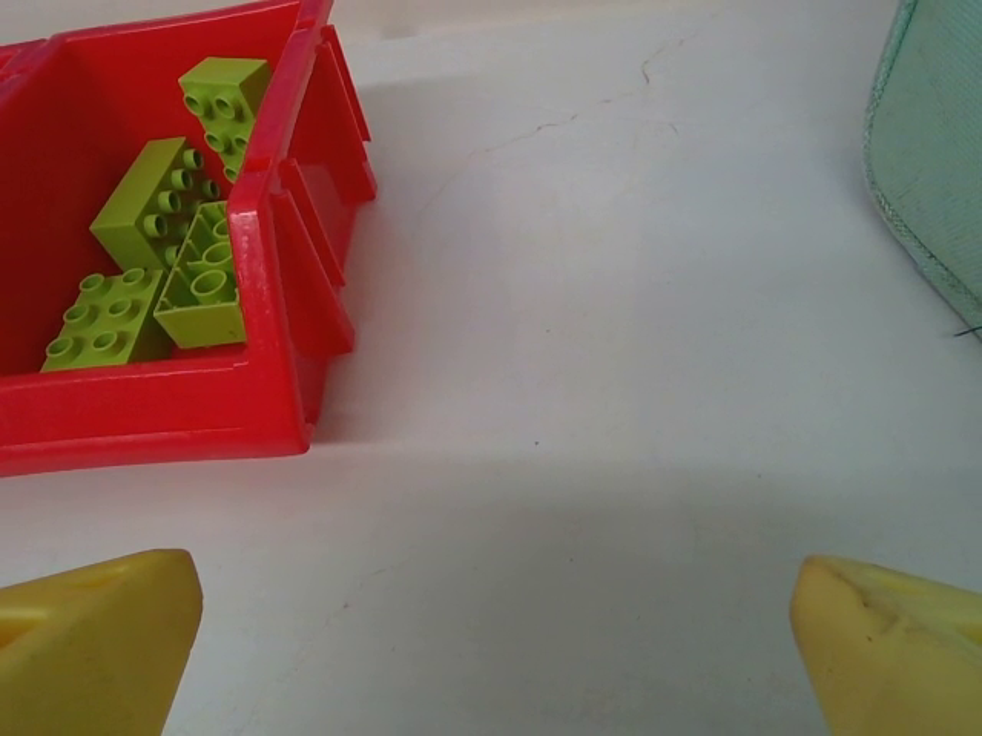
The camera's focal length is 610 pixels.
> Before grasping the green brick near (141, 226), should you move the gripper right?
nope
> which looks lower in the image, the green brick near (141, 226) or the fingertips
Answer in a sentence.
In the image, the fingertips appear lower than the green brick near (141, 226).
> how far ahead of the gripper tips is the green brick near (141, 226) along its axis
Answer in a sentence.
Along the tool axis, the green brick near (141, 226) sits beyond the tool tip by 6.5 in.
